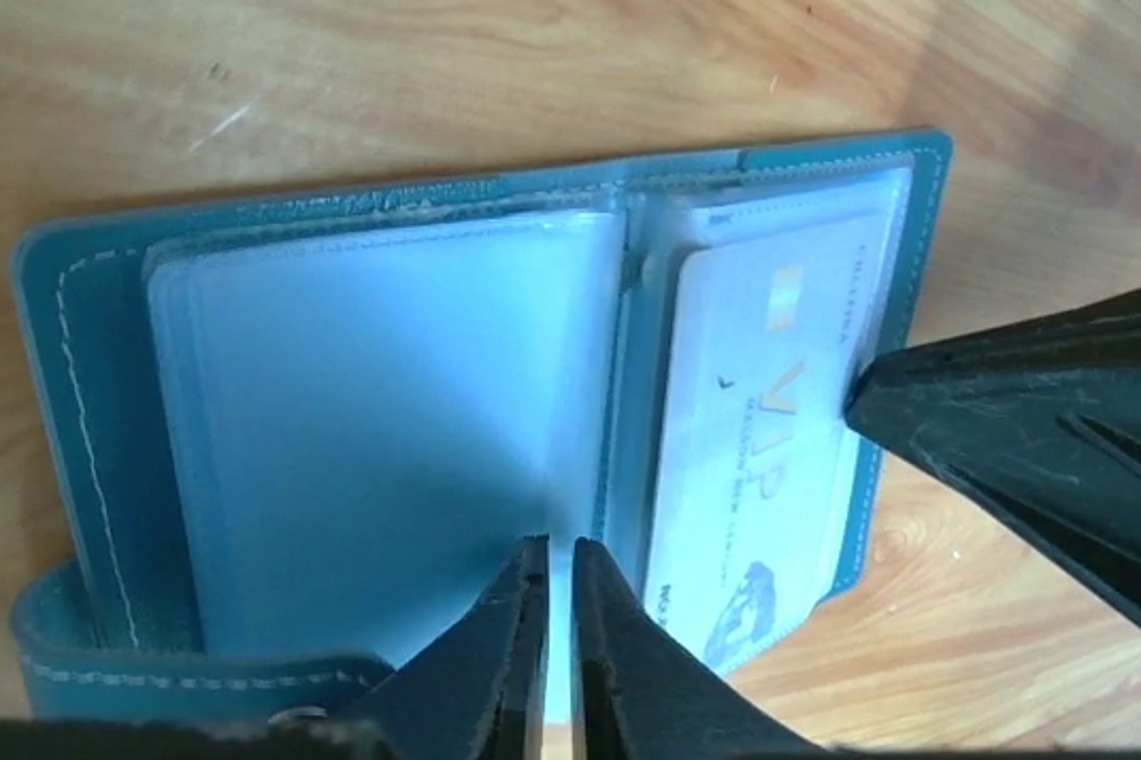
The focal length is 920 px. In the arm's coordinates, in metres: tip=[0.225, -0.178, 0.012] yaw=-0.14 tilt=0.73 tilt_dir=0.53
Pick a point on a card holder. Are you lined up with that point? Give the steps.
Card holder: at (352, 369)
Going straight down, the gripper lands at: (529, 533)
Error right in the image ~ -0.032 m
Error up in the image ~ 0.039 m
Image right, in the arm's axes = (cos(yaw), sin(yaw)) = (cos(-0.14), sin(-0.14)) = (0.990, -0.140)
Image up, in the arm's axes = (-sin(yaw), cos(yaw)) = (0.140, 0.990)
Move = error right * image right + error up * image up = -0.032 * (0.990, -0.140) + 0.039 * (0.140, 0.990) = (-0.026, 0.043) m
Target = tip + move = (0.225, -0.178) + (-0.026, 0.043) = (0.199, -0.135) m
Distance to move = sqrt((-0.026)**2 + 0.043**2) = 0.050 m
Lined up (within 0.02 m)? 0.050 >= 0.02, so no
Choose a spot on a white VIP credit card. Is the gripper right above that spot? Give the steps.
White VIP credit card: at (778, 294)
Going straight down, the gripper lands at: (529, 533)
Error right in the image ~ 0.039 m
Error up in the image ~ 0.039 m
Image right, in the arm's axes = (cos(yaw), sin(yaw)) = (cos(-0.14), sin(-0.14)) = (0.990, -0.140)
Image up, in the arm's axes = (-sin(yaw), cos(yaw)) = (0.140, 0.990)
Move = error right * image right + error up * image up = 0.039 * (0.990, -0.140) + 0.039 * (0.140, 0.990) = (0.044, 0.033) m
Target = tip + move = (0.225, -0.178) + (0.044, 0.033) = (0.269, -0.145) m
Distance to move = sqrt(0.044**2 + 0.033**2) = 0.055 m
Lined up (within 0.02 m)? 0.055 >= 0.02, so no
